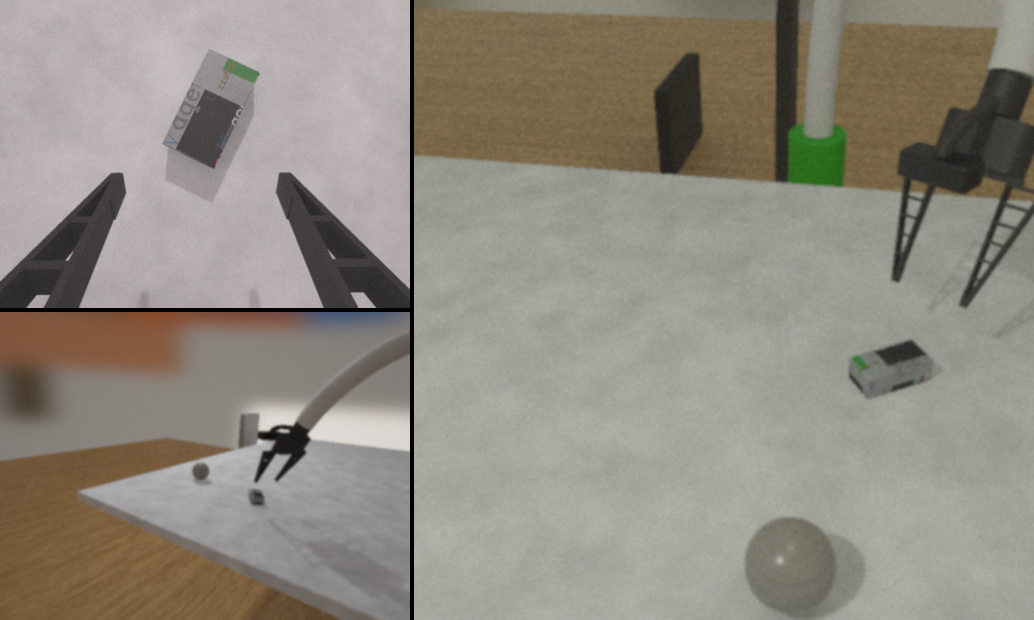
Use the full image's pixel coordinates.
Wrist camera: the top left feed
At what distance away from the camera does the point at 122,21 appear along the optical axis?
0.672ft

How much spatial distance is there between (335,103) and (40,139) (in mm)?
223

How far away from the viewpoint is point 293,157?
19.6 cm

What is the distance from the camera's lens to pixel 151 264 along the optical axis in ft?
0.630

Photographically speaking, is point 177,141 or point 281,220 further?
point 281,220

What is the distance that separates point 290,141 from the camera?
19.7 centimetres

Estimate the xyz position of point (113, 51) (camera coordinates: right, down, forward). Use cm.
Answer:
(-7.0, -7.8, 20.3)

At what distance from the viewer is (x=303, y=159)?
0.196 meters

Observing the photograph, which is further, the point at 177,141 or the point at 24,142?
the point at 24,142

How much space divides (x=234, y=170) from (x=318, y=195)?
6.4cm

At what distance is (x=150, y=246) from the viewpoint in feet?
0.633

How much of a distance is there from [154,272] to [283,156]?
0.414ft

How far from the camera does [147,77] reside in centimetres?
20.2

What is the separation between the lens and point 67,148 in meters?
0.199

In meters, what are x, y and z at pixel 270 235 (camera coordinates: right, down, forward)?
(0.048, 0.059, 0.192)

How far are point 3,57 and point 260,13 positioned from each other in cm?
20.0
